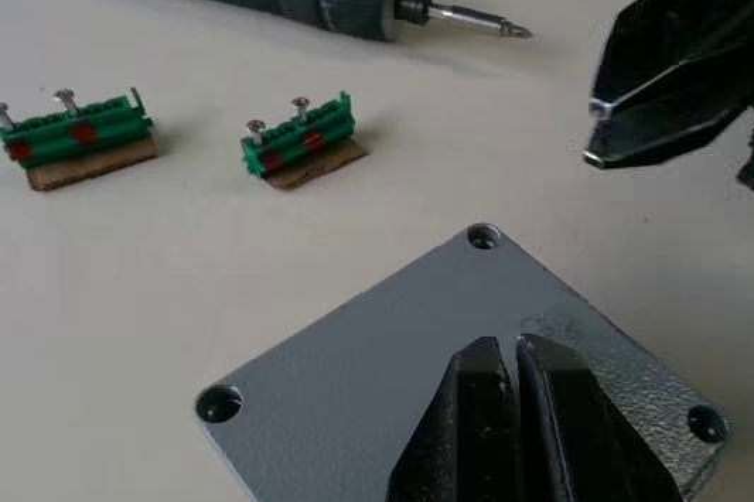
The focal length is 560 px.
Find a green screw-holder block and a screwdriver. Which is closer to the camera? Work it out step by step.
Green screw-holder block: at (43, 140), depth ≈ 19.4 cm
Screwdriver: at (365, 6), depth ≈ 25.0 cm
Comparison: 19.4 < 25.0
Answer: green screw-holder block
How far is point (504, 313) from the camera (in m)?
0.12
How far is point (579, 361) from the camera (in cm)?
7.9
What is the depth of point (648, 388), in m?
0.11
